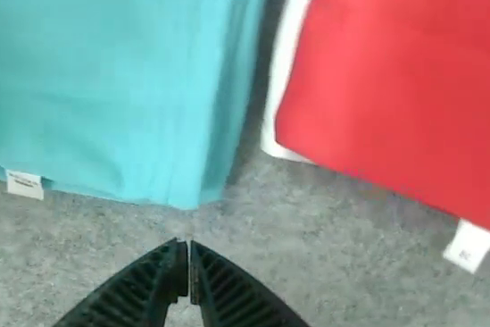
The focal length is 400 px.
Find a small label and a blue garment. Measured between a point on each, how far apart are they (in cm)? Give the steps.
Small label: at (474, 240), depth: about 13.6 cm
Blue garment: at (109, 93), depth: about 15.1 cm
Gap across the image: about 13.6 cm
Depth gap = 15.1 - 13.6 = 1.5 cm
Distance = sqrt(gap across the image^2 + depth gap^2) = sqrt(13.6^2 + 1.5^2) = 13.7 cm
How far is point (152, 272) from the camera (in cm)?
11.5
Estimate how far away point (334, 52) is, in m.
0.115
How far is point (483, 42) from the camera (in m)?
0.117
